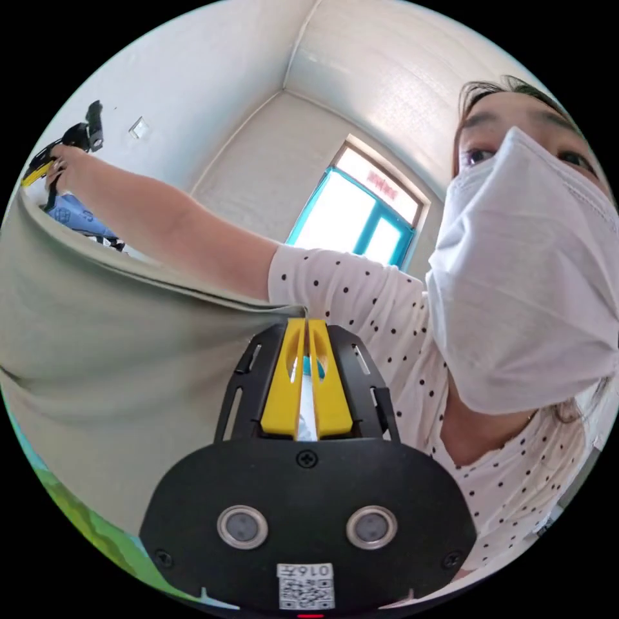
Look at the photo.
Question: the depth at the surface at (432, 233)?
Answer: approximately 253.8 cm

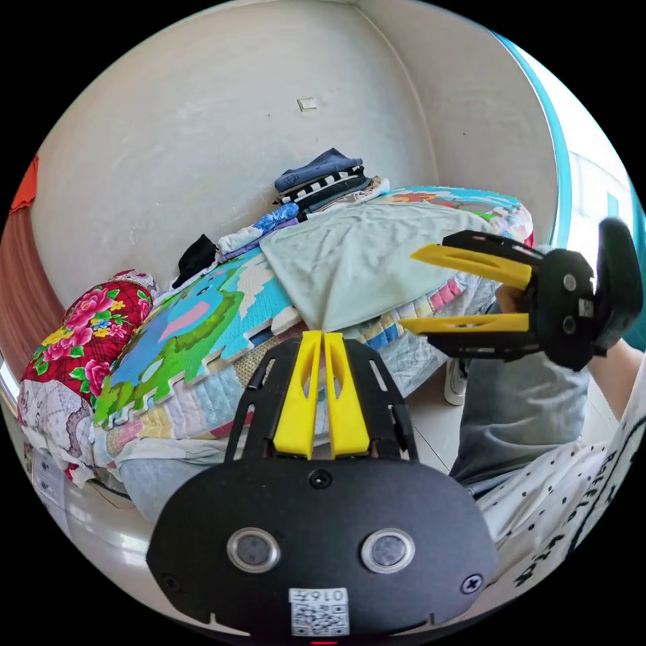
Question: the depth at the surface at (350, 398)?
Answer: approximately 7.7 cm

